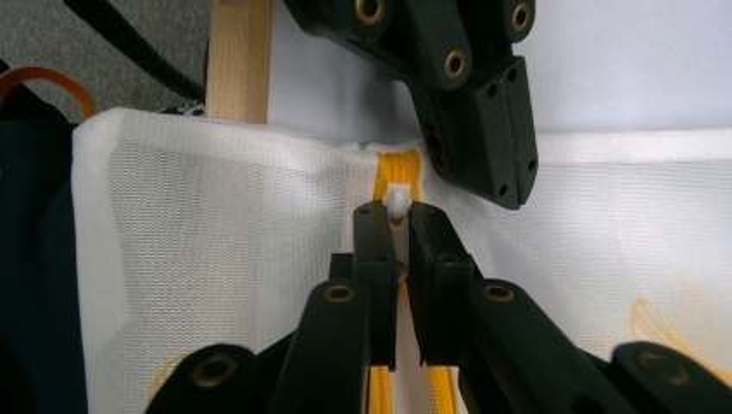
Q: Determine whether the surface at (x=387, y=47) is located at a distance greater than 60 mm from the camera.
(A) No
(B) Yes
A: B
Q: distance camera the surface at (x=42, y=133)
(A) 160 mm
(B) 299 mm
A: A
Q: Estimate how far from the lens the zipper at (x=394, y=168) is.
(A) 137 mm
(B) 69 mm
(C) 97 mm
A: C
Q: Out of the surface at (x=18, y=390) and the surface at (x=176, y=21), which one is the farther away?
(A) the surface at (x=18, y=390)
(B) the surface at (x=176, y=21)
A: B
